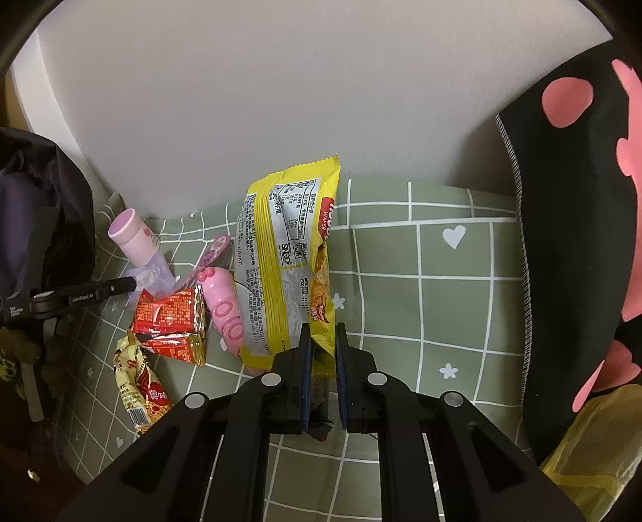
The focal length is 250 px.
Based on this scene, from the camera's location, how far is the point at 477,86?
0.348 ft

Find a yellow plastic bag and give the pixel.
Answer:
(593, 449)

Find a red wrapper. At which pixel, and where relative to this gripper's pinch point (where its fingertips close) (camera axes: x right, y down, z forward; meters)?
(168, 317), offset (-0.135, 0.005, 0.055)

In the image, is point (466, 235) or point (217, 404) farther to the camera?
point (466, 235)

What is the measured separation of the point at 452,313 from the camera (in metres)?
0.14

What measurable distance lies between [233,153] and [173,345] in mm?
183

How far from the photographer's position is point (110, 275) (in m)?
0.27

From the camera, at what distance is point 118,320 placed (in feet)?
0.73

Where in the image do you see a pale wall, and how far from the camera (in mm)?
[280, 100], 156 mm

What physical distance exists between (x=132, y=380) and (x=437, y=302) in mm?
260

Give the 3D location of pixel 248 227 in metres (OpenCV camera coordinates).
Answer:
(-0.037, -0.021, 0.120)

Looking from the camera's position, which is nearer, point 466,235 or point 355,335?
point 466,235

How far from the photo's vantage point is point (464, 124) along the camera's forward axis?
134 mm

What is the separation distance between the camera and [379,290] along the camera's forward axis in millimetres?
167

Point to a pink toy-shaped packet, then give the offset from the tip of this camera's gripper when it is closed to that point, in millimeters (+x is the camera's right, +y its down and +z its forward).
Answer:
[225, 309], offset (-78, -4, 57)

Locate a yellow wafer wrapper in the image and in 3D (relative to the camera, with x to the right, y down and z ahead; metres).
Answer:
[285, 264], at (-0.017, -0.002, 0.115)

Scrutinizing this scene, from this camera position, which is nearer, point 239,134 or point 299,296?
point 299,296

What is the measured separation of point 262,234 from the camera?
11.8cm

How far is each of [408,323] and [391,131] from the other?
0.14 metres

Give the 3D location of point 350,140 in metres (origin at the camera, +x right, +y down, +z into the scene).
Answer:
(0.023, -0.100, 0.174)

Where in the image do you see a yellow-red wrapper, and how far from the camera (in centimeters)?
(140, 385), 16.2 centimeters

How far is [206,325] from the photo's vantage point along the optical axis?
0.21 meters

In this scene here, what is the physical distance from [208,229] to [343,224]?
0.564 feet
